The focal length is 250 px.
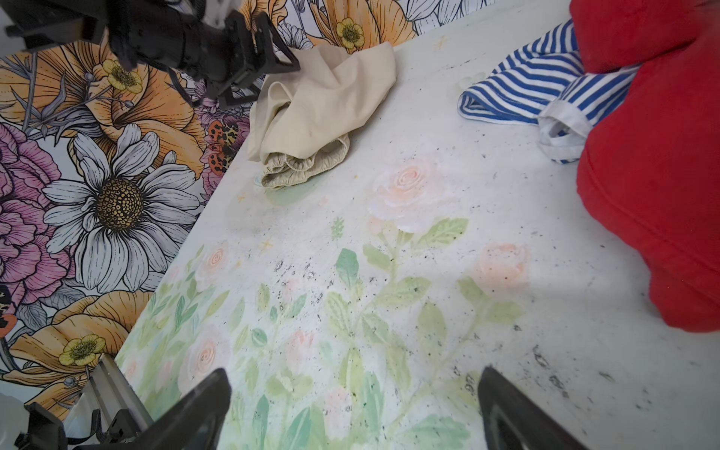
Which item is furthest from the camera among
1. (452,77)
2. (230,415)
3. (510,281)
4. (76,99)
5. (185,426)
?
(76,99)

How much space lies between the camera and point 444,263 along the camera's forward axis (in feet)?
0.806

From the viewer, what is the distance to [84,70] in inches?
19.49

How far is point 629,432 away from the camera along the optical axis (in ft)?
0.473

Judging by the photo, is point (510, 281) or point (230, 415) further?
point (230, 415)

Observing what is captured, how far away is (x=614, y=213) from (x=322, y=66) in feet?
1.349

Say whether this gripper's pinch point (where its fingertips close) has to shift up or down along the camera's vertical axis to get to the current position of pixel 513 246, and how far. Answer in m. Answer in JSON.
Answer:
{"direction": "up", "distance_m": 0.043}

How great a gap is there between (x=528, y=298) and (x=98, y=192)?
74.9 centimetres

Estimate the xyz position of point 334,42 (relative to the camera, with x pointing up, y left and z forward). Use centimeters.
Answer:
(41.8, 4.3, 57.6)

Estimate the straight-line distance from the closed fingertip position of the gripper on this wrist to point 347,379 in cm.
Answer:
16.8

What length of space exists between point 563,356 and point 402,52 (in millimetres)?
509

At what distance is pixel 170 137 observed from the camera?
0.613m

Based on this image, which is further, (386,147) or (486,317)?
(386,147)

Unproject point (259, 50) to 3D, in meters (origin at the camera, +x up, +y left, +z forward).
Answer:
(0.226, 0.122, 0.326)

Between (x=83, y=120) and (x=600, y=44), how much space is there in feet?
2.593

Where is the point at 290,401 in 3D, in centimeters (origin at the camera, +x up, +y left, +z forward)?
(-16.0, 6.6, 26.4)

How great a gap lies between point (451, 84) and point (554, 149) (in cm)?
19.3

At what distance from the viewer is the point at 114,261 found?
0.547 m

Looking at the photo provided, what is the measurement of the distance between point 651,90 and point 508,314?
0.149m

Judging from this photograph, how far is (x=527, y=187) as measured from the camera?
0.783ft

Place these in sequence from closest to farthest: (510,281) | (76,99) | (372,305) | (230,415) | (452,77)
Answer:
(510,281), (372,305), (230,415), (452,77), (76,99)

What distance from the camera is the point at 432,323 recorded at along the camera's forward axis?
22.7 centimetres

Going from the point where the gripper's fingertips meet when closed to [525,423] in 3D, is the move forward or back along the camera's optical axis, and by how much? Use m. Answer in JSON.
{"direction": "back", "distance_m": 0.027}

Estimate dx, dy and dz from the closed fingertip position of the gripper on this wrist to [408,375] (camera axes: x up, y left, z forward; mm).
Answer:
(-61, -49, 123)

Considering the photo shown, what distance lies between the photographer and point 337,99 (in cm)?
38.8

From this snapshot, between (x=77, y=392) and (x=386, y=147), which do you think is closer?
(x=386, y=147)

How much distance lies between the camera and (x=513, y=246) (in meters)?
0.221
